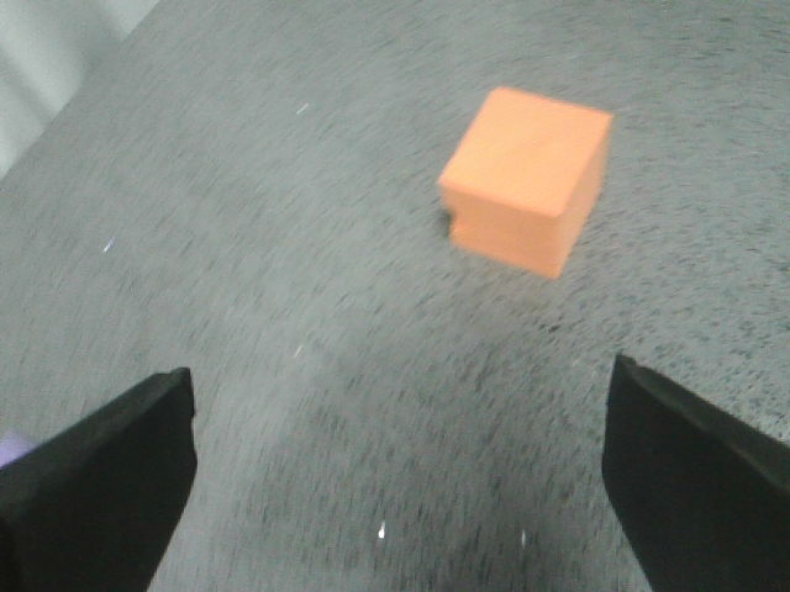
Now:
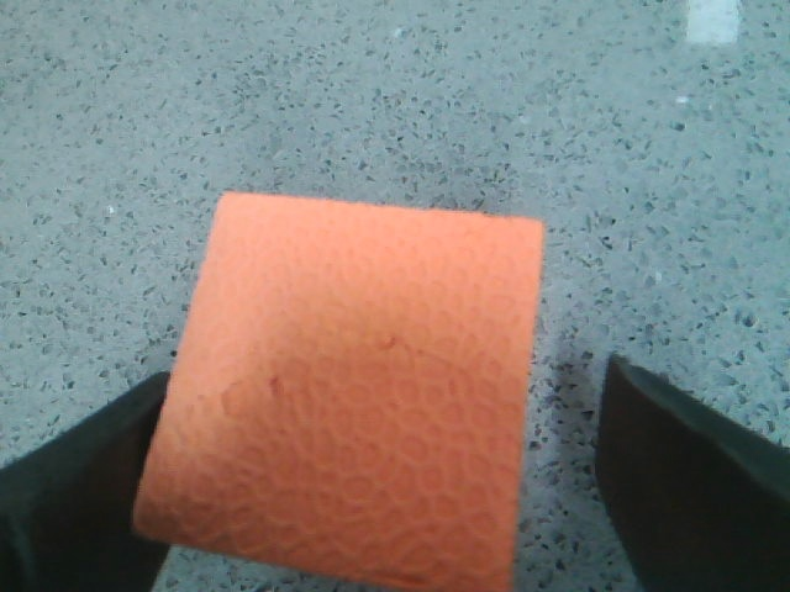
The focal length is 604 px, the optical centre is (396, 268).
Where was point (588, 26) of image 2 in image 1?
[663, 72]
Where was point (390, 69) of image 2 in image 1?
[555, 75]
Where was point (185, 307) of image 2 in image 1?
[430, 163]
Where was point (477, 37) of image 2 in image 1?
[604, 68]
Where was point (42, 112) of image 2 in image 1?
[371, 67]
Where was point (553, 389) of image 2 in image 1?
[599, 222]
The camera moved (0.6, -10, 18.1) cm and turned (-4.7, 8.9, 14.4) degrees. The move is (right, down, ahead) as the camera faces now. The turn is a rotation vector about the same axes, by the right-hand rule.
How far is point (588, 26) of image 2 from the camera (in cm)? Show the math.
Match in image 1: (663, 72)
Lens distortion: small
With the camera's turn undone = (663, 72) rotated by (4.7, -8.9, -14.4) degrees = (504, -22)
Disparity in x = 504 - 588 = -84 px
Pixels from centre = 504 - 396 = 108 px
Depth = (focal length * move right - pixels from centre * move ahead) / disparity = (604 * 0.6 - 108 * 18.1) / (-84) = (362.4 - 1954.8) / (-84) = -1592.4 / (-84) = 19.0 cm
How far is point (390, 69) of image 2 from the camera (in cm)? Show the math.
Match in image 1: (555, 75)
Lens distortion: small
With the camera's turn undone = (555, 75) rotated by (4.7, -8.9, -14.4) degrees = (403, 2)
Disparity in y = 2 - 69 = -67 px
Pixels from centre = 2 - 268 = -266 px
Depth = (focal length * move down - pixels from centre * move ahead) / disparity = (604 * (-10) - (-266) * 18.1) / (-67) = (-6040 - (-4814.6)) / (-67) = -1225.4 / (-67) = 18.3 cm
